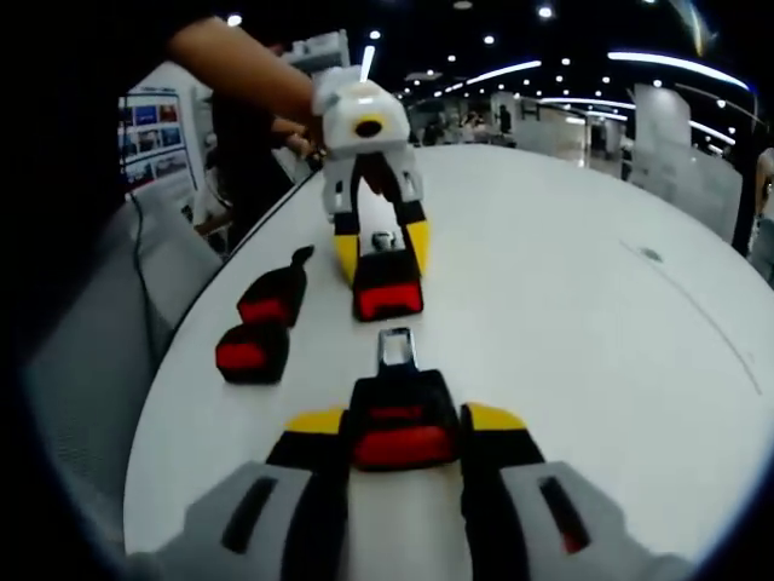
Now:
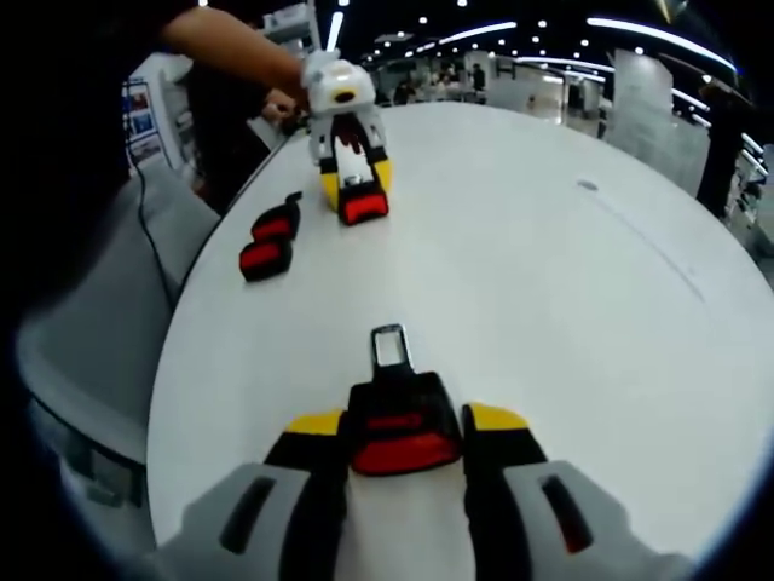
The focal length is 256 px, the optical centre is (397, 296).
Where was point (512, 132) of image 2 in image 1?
[551, 181]
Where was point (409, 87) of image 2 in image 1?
[437, 128]
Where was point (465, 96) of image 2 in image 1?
[491, 138]
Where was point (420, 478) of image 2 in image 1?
moved
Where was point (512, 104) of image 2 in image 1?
[538, 147]
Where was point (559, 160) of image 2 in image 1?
[608, 217]
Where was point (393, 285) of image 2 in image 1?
hidden
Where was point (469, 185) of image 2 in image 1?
[524, 256]
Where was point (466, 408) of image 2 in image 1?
on the gripper
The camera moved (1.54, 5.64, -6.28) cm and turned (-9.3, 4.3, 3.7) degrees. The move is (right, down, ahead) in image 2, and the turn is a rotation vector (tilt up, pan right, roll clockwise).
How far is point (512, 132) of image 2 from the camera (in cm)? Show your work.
Match in image 1: (551, 181)
Lens distortion: too large to triangulate
Depth by eye ≈ 55.8 cm
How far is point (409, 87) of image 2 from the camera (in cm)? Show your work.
Match in image 1: (437, 128)
Lens distortion: too large to triangulate
Depth by eye ≈ 411.5 cm
